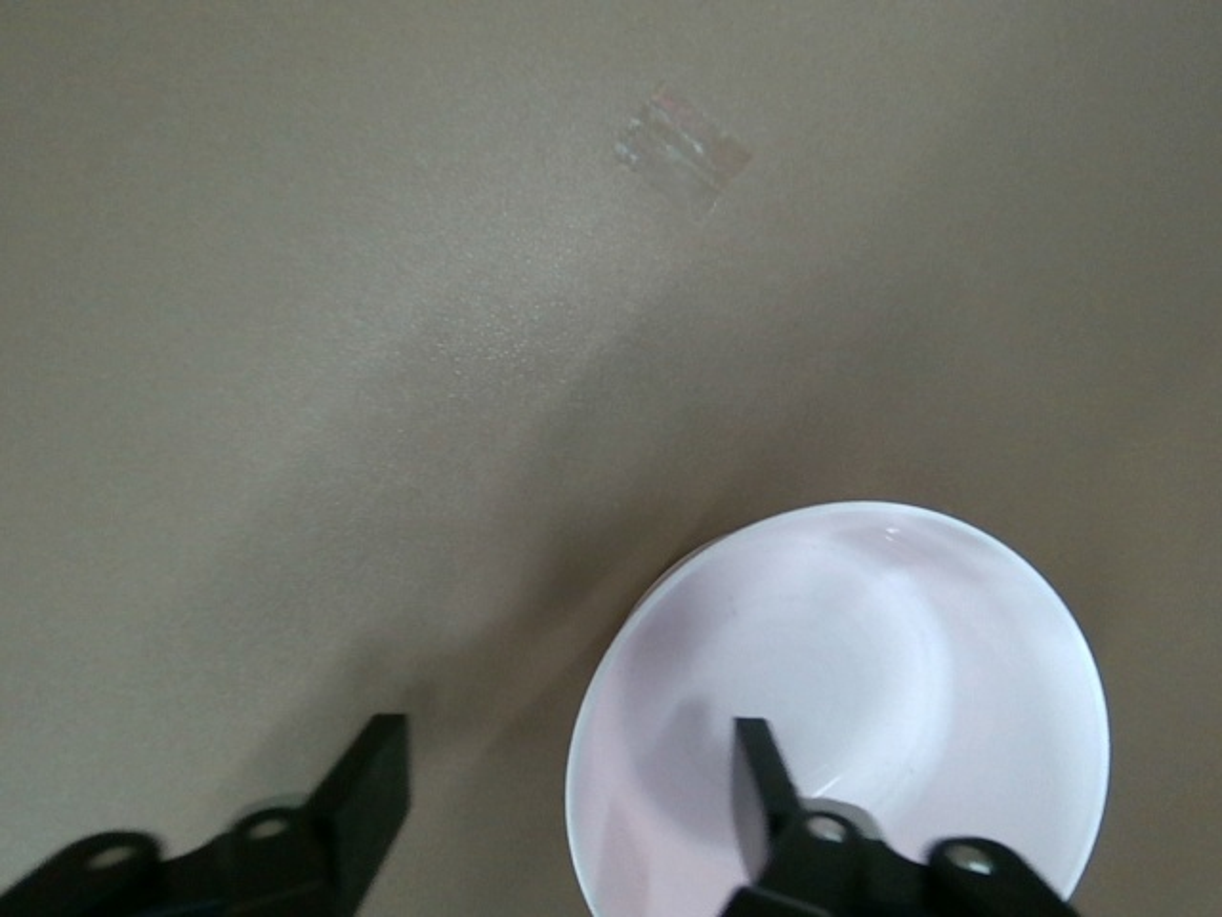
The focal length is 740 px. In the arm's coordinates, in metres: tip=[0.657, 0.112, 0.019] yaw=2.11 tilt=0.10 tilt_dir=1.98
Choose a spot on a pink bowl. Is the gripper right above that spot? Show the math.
Pink bowl: pixel (879, 669)
Where the gripper would land: (570, 739)
Error right in the image ~ 0.087 m
Error up in the image ~ 0.001 m
Image right, in the arm's axes = (cos(yaw), sin(yaw)) = (cos(2.11), sin(2.11)) = (-0.513, 0.858)
Image up, in the arm's axes = (-sin(yaw), cos(yaw)) = (-0.858, -0.513)
Move = error right * image right + error up * image up = 0.087 * (-0.513, 0.858) + 0.001 * (-0.858, -0.513) = (-0.045, 0.074) m
Goal = tip + move = (0.657, 0.112) + (-0.045, 0.074) = (0.612, 0.186) m
Distance to move = sqrt((-0.045)**2 + 0.074**2) = 0.087 m
Lined up (within 0.02 m)? 0.087 >= 0.02, so no
